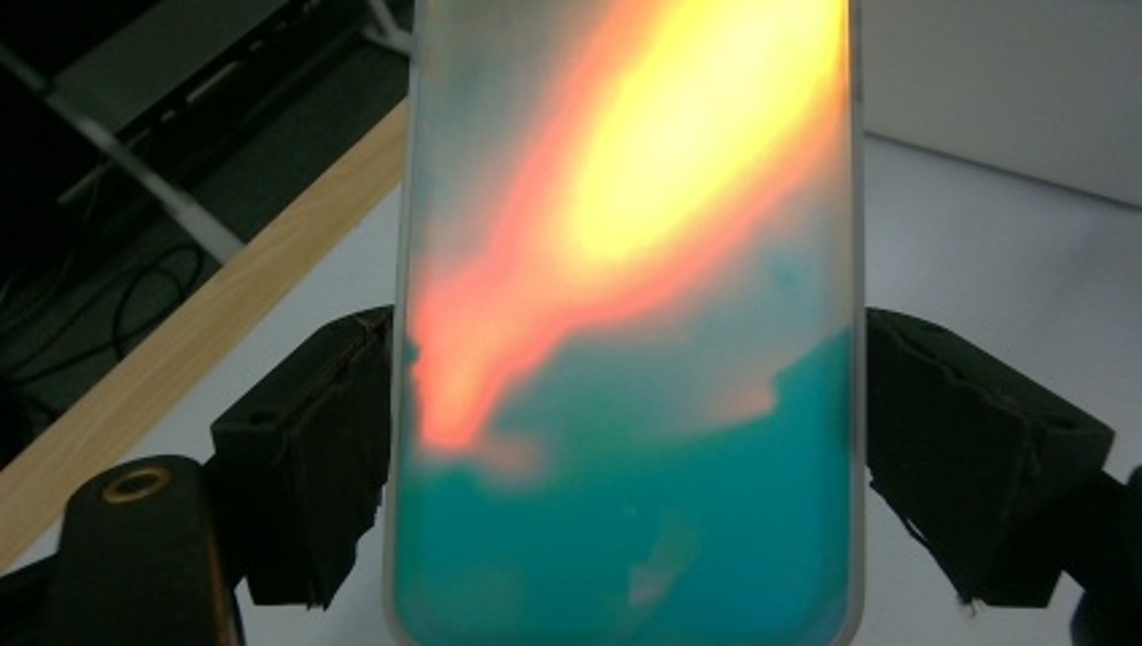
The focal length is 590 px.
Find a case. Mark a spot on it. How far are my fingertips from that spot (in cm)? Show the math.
Where the fingertips would meet: at (621, 362), depth ≈ 11.4 cm
Case: at (634, 337), depth ≈ 8.0 cm
Ahead = object depth - fingertip depth = 8.0 - 11.4 = -3.4 cm
Right of the fingertips ≈ -0.1 cm
Down from the fingertips ≈ -0.6 cm
Distance = sqrt(ahead^2 + right^2 + down^2) = sqrt((-3.4)^2 + (-0.1)^2 + (-0.6)^2) = 3.5 cm
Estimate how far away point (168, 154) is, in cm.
172.7
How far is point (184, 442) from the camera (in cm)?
30.9
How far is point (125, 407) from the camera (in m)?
0.355
